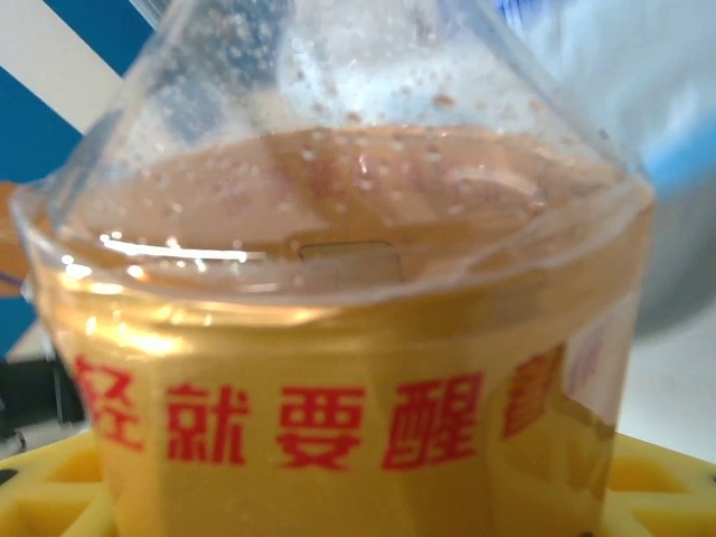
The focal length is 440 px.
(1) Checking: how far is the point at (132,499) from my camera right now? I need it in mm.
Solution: Looks like 58 mm.
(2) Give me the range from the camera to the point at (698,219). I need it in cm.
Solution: Its depth is about 27.2 cm.
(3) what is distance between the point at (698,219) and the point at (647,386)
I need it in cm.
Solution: Just about 12.1 cm.
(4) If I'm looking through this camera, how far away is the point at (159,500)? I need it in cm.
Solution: It's roughly 5.7 cm from the lens.
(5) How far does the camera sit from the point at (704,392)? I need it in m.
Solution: I'd say 0.290 m.
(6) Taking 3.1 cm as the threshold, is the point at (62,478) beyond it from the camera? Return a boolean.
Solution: true
